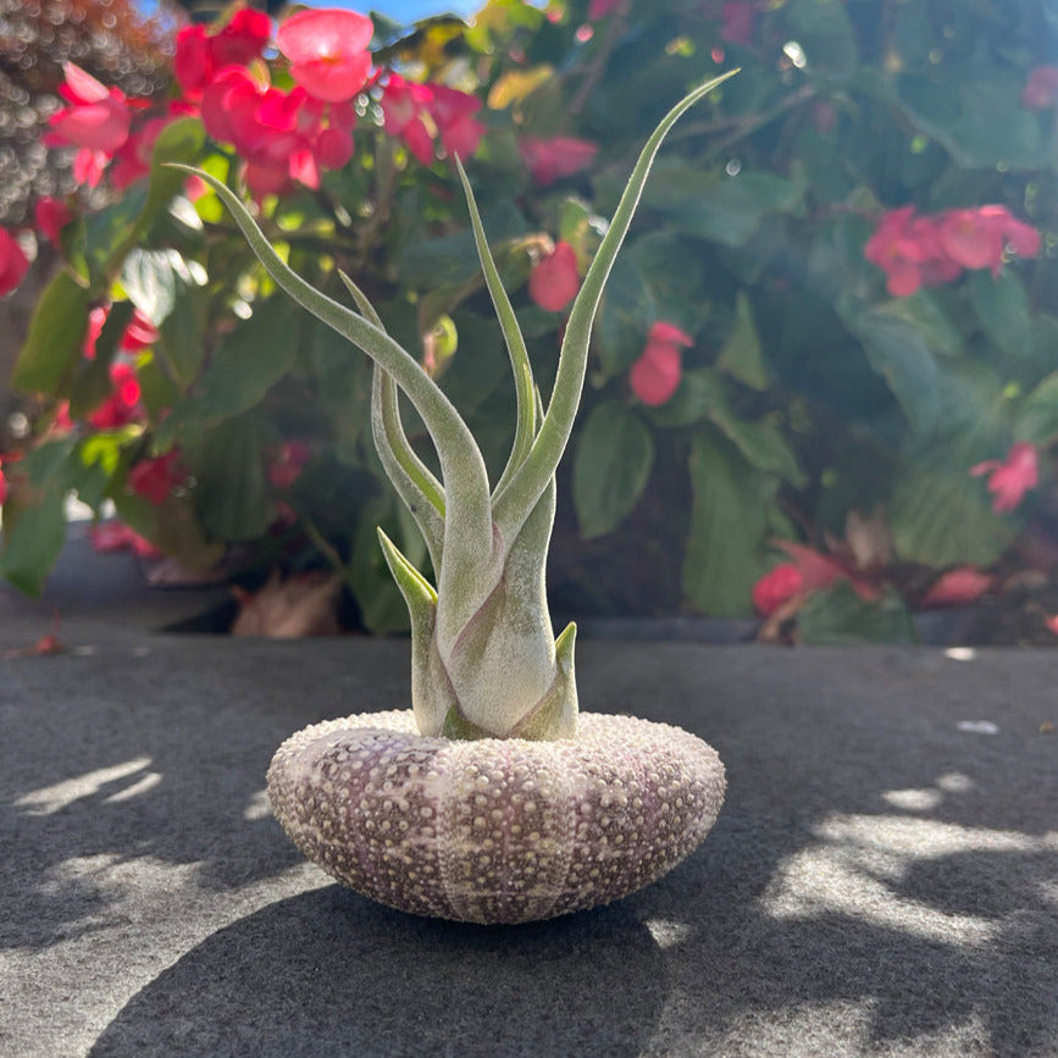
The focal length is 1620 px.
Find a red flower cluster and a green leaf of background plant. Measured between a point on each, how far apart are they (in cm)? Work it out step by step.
Red flower cluster: pixel (945, 245), depth ≈ 70.4 cm
Green leaf of background plant: pixel (725, 529), depth ≈ 72.6 cm
Gap across the image ≈ 15.4 cm
Depth gap = 72.6 − 70.4 = 2.2 cm
Straight-line distance = √(gap across the image² + depth gap²) = √(15.4² + 2.2²) = 15.6 cm
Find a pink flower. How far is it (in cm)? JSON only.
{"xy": [985, 237], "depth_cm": 70.1}
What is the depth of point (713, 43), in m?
0.749
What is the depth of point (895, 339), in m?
0.710
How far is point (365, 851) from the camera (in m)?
0.426
